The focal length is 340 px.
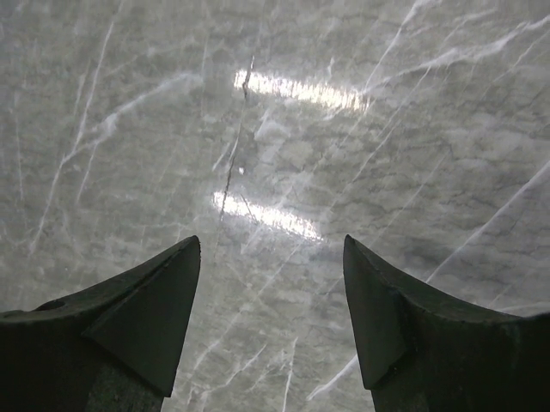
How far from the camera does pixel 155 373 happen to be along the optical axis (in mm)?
100

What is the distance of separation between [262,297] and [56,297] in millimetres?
222

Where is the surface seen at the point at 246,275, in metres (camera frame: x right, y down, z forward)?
(-0.026, 0.052, 0.248)

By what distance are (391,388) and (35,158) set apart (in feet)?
1.141

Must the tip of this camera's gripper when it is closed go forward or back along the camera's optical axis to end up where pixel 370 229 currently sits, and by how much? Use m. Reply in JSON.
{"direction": "forward", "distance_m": 0.063}

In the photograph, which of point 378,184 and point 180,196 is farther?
point 180,196

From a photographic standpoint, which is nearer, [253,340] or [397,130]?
[397,130]

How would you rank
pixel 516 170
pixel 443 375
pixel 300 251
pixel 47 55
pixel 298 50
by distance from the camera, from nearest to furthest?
pixel 443 375, pixel 516 170, pixel 298 50, pixel 300 251, pixel 47 55

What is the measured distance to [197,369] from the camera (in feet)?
0.915

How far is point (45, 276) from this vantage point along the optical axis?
1.072 ft

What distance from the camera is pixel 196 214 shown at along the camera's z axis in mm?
255

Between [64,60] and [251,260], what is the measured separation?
0.743 ft

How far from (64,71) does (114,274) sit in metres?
0.176

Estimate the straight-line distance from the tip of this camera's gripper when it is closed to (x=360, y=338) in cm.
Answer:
5.4

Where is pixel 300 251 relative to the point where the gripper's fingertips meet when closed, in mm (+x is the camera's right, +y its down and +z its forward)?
(18, 13, 82)

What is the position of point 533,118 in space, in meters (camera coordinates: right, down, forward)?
(0.131, -0.045, 0.174)

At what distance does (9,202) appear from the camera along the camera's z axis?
1.075 feet

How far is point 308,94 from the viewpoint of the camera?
0.212 m

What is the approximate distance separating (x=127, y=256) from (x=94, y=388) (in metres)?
0.234

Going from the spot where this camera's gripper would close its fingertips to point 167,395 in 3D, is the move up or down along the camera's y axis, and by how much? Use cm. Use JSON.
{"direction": "down", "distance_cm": 4.5}

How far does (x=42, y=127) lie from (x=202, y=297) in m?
0.208

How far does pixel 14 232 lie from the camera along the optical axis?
333mm

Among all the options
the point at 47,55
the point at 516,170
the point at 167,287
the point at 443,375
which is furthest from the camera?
the point at 47,55

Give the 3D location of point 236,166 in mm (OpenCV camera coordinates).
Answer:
(-32, -27, 237)

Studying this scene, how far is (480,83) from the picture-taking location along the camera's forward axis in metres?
0.180

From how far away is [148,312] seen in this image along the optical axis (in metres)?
0.093

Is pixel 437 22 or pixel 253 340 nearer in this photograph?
pixel 437 22
